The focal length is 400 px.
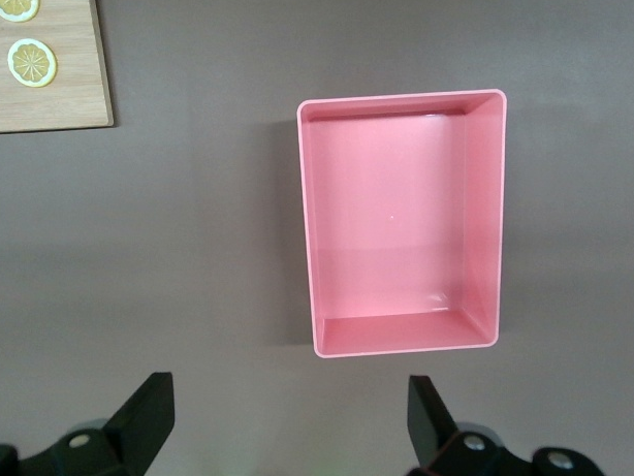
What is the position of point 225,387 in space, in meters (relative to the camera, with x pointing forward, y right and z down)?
(0.638, -0.146, 0.239)

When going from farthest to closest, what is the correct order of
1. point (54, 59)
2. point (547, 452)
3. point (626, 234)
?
point (626, 234) > point (54, 59) > point (547, 452)

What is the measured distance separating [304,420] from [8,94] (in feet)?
2.085

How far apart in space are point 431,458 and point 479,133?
0.479 m

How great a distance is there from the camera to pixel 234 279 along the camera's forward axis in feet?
1.966

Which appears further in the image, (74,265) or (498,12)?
(74,265)

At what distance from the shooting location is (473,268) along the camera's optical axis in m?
0.565

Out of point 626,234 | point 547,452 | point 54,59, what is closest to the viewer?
point 547,452

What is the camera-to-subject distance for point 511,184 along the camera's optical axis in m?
0.569

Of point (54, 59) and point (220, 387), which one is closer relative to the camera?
point (54, 59)

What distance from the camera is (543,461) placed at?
9.6cm

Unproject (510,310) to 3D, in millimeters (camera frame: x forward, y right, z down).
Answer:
(610, 299, 112)

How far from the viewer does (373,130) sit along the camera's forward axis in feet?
1.815

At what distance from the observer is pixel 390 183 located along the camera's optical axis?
569 millimetres

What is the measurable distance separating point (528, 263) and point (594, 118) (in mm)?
223

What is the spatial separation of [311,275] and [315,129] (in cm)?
20.5

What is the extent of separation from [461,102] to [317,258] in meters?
0.284

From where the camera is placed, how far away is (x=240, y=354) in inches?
24.63

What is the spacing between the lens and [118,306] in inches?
23.91

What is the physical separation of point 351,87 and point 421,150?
13.0cm

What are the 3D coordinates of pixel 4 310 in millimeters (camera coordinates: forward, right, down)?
(607, -475, 110)

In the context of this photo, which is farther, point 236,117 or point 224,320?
point 224,320

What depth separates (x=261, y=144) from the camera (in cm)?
55.7
